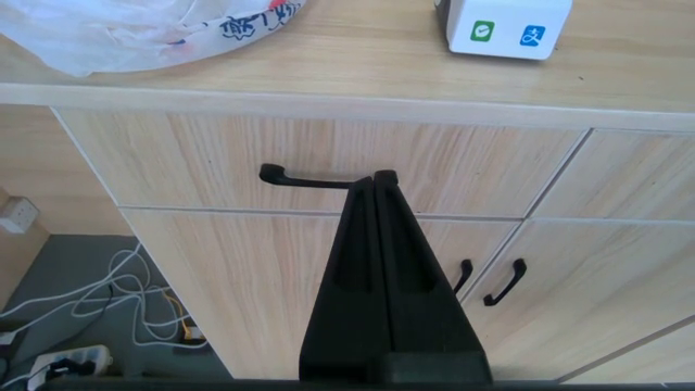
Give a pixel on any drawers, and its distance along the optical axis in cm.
(326, 174), 33 centimetres

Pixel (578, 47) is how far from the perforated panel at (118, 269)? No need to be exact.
Not in the image.

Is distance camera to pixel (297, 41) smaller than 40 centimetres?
Yes.

